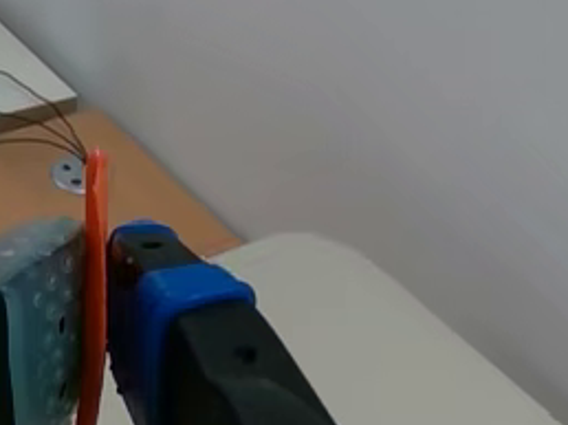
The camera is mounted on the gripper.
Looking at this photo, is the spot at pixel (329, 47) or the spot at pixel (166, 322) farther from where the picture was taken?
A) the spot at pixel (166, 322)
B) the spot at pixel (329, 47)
B)
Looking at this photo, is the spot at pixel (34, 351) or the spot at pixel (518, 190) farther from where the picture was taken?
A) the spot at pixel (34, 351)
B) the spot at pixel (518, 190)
B)
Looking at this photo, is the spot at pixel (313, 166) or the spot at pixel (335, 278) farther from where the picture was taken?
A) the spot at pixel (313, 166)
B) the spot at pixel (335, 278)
A)
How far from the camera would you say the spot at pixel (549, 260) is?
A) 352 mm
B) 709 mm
B)
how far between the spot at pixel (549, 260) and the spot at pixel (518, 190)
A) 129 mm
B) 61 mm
B)
